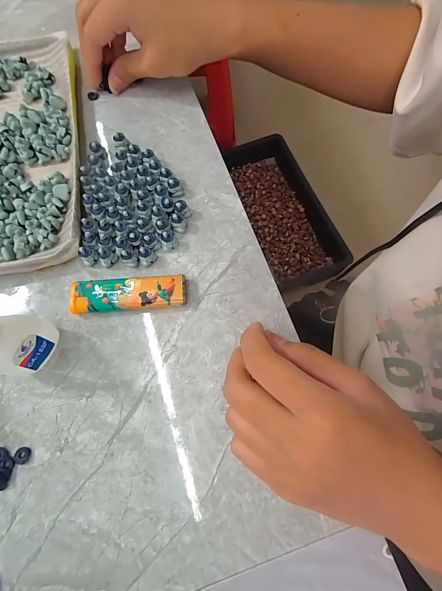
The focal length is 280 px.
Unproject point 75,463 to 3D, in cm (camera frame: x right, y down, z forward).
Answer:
(-8.8, 10.2, 16.6)

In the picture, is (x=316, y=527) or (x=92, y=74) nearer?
(x=316, y=527)

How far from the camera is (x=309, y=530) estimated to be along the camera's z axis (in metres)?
0.15

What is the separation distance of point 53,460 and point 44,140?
9.57 inches

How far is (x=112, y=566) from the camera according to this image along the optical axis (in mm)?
149

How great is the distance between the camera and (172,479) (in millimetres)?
163

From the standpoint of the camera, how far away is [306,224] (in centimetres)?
108.6

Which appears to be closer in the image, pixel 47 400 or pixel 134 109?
pixel 47 400

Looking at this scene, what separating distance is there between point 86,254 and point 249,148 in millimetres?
1090

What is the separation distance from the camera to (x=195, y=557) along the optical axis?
0.15 m

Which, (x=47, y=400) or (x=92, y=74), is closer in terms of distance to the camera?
(x=47, y=400)

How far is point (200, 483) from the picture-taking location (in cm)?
16.2

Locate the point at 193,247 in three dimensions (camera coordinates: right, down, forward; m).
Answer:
(-0.021, -0.036, 0.214)

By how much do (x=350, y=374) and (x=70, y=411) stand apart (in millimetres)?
170

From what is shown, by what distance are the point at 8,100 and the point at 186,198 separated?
0.20m

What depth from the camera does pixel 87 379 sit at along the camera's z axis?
0.596ft

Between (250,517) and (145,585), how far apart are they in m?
0.07

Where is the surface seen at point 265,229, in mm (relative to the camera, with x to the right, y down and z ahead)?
(169, -251, 1080)

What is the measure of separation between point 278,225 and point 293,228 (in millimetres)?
61

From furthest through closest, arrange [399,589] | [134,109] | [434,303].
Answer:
[134,109] → [434,303] → [399,589]

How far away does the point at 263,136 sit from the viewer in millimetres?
1096

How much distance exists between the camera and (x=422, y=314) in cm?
23.8

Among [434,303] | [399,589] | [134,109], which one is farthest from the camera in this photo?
[134,109]
